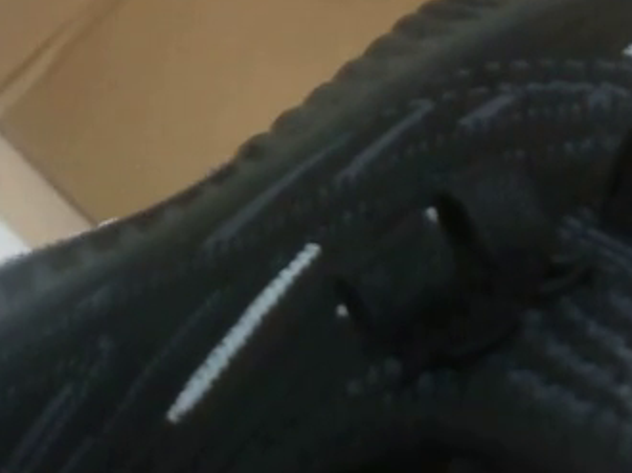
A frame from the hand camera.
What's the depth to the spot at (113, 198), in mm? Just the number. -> 381
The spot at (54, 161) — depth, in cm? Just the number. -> 38.0
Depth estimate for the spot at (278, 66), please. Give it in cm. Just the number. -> 40.8
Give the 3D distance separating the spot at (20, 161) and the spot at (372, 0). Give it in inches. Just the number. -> 7.4
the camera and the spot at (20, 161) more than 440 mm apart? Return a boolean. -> false
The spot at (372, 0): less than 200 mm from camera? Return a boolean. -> false
